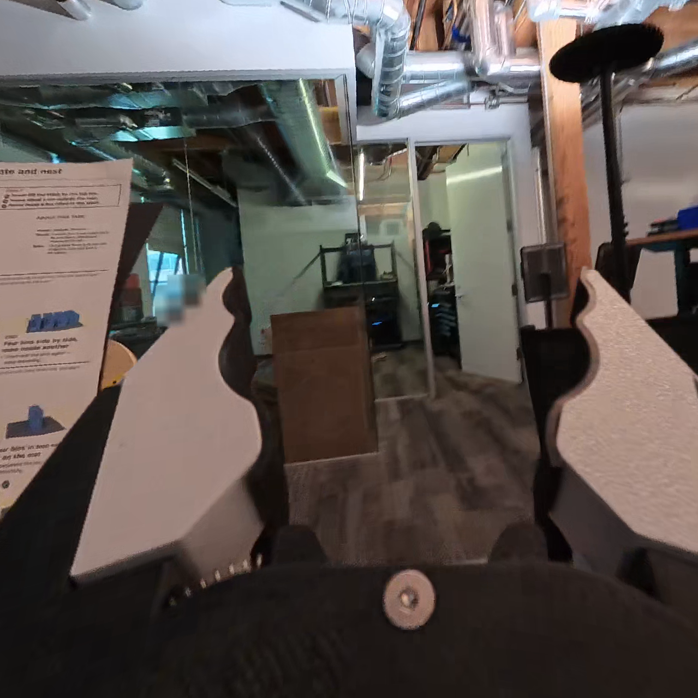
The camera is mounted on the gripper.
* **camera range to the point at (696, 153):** 413.9 cm
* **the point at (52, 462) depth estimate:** 8.1 cm
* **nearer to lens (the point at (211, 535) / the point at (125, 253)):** The point at (211, 535)
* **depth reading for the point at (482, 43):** 262.5 cm
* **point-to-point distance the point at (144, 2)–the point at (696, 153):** 531.2 cm
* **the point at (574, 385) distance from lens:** 74.3 cm
